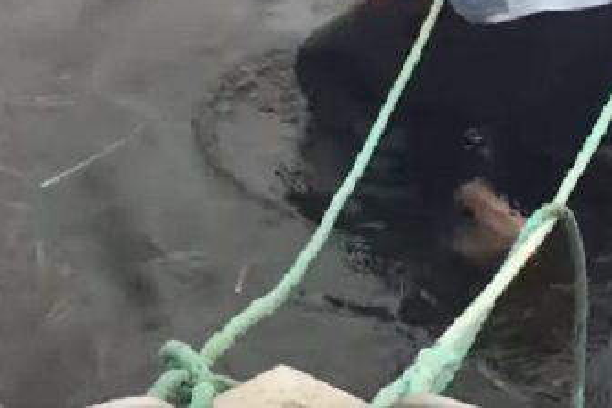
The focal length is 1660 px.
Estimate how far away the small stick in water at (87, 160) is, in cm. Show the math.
Opposite edges: (38, 188), (135, 134)
Actual span ≈ 32.2 cm
Apparent span = √((135 - 38)² + (188 - 134)²) = 111 px
Depth = focal length × actual span / apparent span = 1660 × 32.2 / 111 = 481.5 cm
